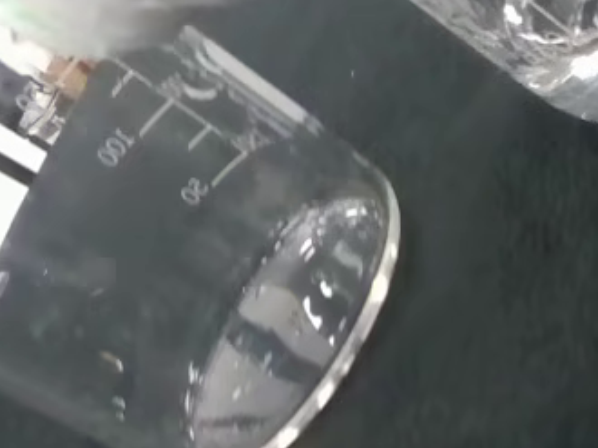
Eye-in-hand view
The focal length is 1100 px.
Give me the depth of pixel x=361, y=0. 0.272 m.
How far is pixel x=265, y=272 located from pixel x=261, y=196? 0.012 m.
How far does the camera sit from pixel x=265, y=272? 0.171 m.
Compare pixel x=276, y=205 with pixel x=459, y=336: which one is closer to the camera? Pixel x=459, y=336.
